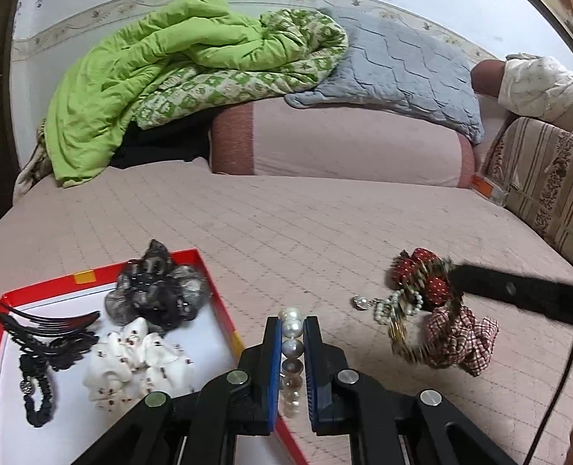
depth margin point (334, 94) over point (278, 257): 9.5 inches
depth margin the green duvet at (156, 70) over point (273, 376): 17.1 inches
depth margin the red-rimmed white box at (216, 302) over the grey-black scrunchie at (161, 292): 1.3 inches
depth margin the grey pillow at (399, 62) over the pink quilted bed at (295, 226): 7.9 inches
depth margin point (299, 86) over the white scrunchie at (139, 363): 16.8 inches
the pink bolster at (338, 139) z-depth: 23.6 inches
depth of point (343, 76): 21.6 inches
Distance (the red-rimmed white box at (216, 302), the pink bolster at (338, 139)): 19.9 inches
